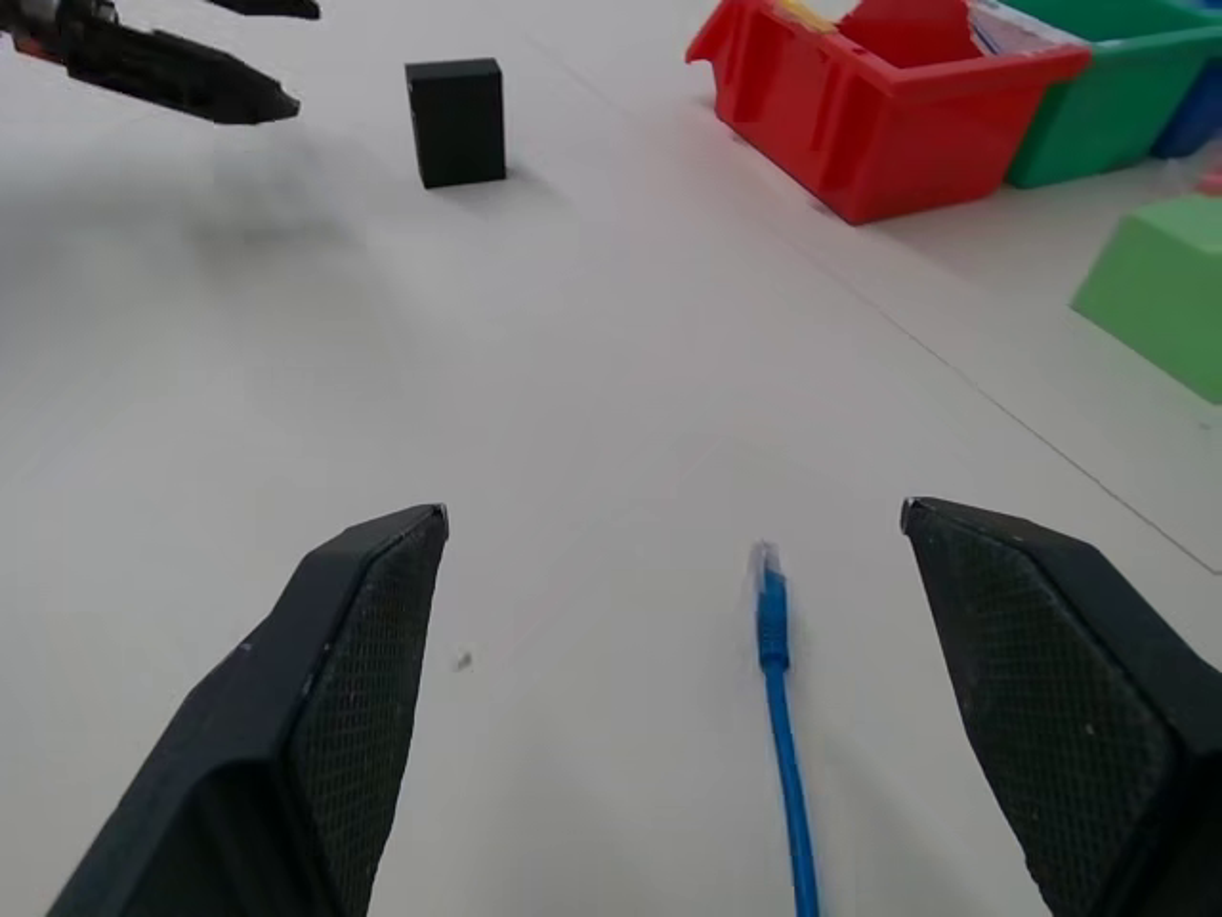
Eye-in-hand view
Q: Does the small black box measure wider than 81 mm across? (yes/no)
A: No.
